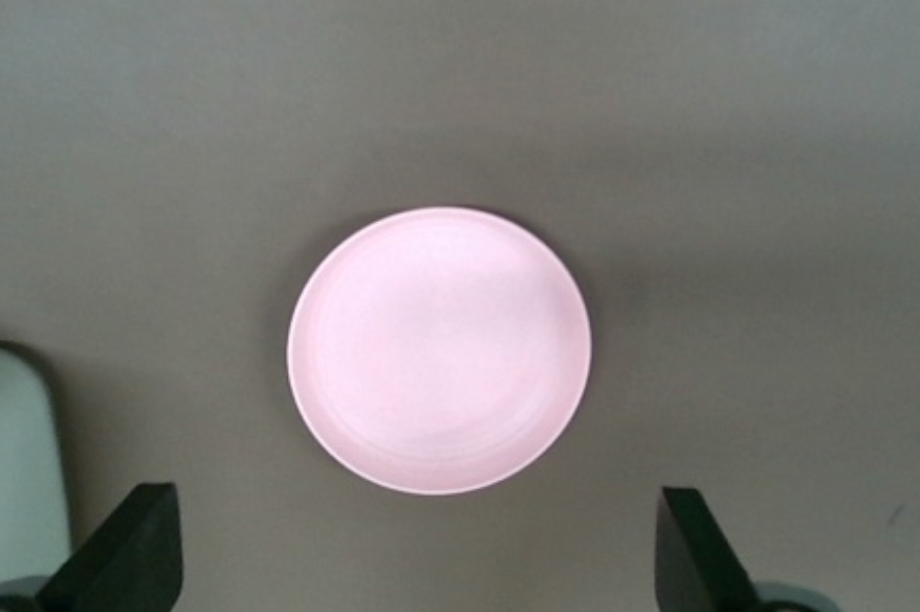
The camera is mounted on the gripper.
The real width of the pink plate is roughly 8.0 in.
